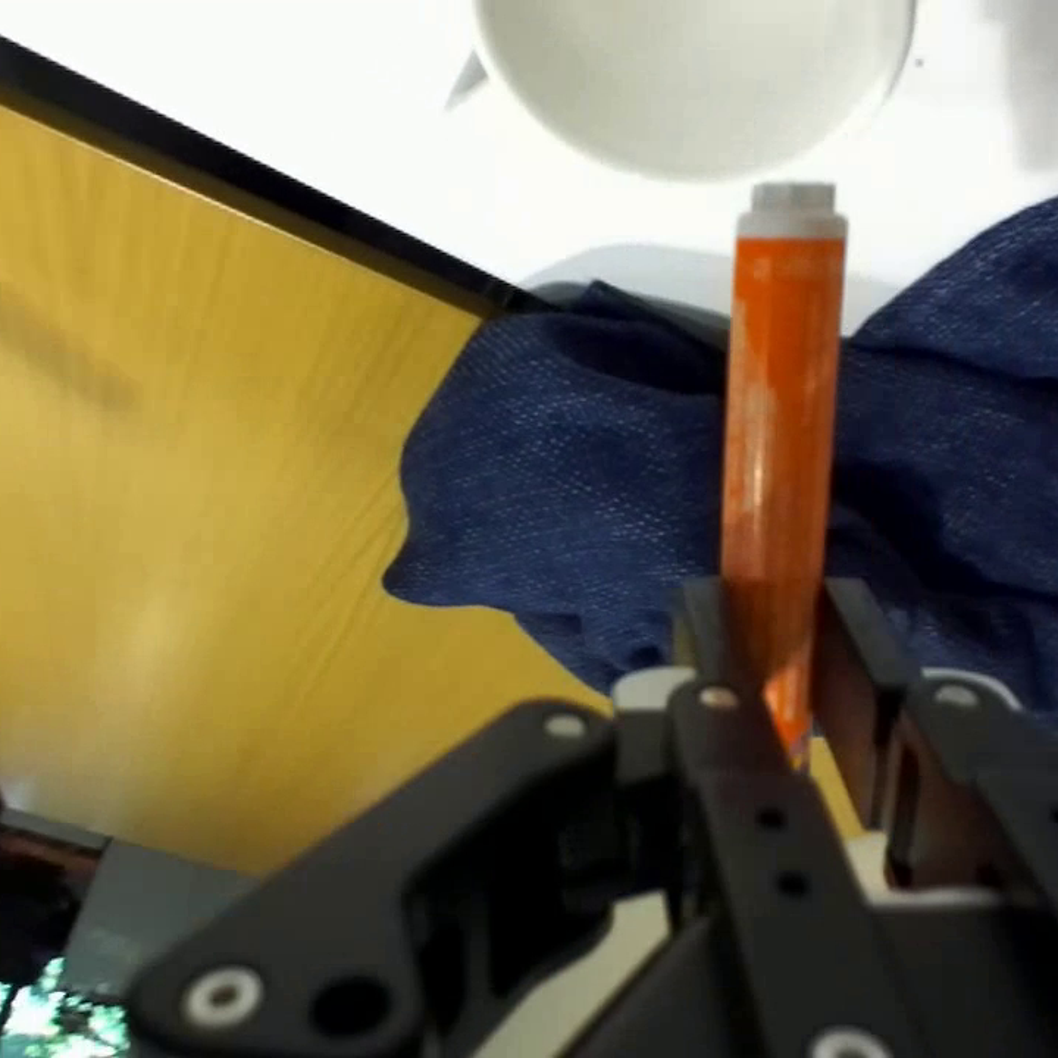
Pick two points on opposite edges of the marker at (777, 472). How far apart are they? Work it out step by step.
Real span ≈ 1.6 cm
Edges: (721, 469), (830, 476)
Apparent span = √((830 − 721)² + (476 − 469)²) = 109 px
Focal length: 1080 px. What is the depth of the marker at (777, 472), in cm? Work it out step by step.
Depth = focal length × real span ÷ apparent span = 1080 × 1.6 ÷ 109 = 15.9 cm
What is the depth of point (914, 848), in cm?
12.6
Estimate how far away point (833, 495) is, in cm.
44.9
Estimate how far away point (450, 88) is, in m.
0.362
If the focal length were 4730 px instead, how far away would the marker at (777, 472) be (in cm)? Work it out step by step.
Depth = focal length × real span ÷ apparent span = 4730 × 1.6 ÷ 109 = 69.4 cm
